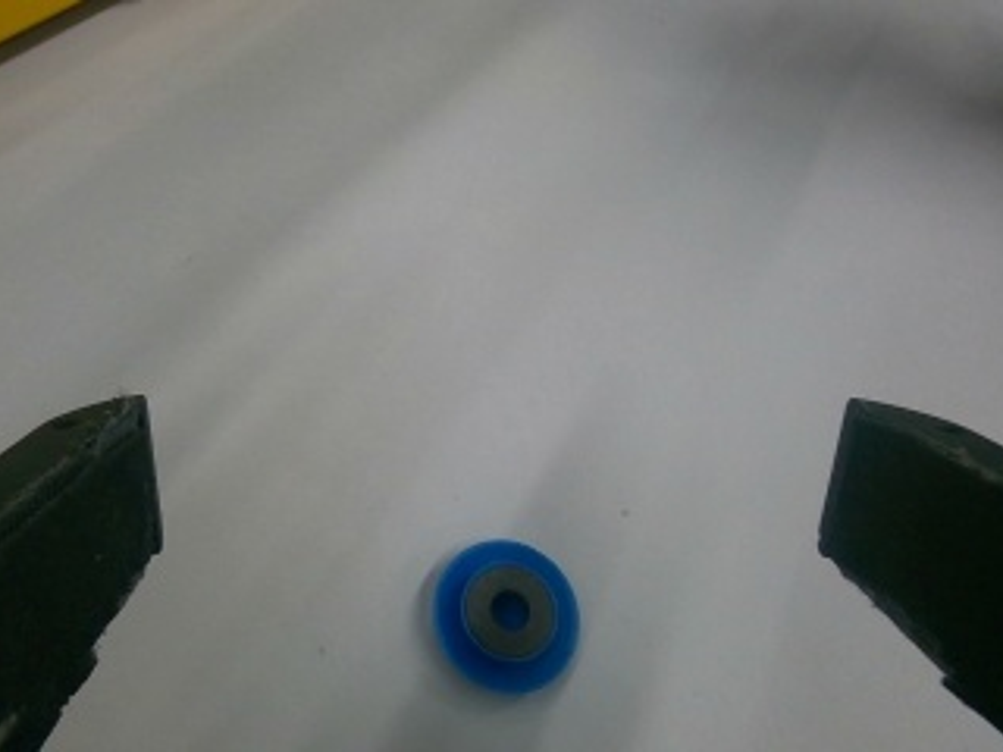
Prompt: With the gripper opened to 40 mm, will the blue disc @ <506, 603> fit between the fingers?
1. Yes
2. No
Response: 1

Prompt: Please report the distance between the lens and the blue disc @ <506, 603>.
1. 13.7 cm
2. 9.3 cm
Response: 1

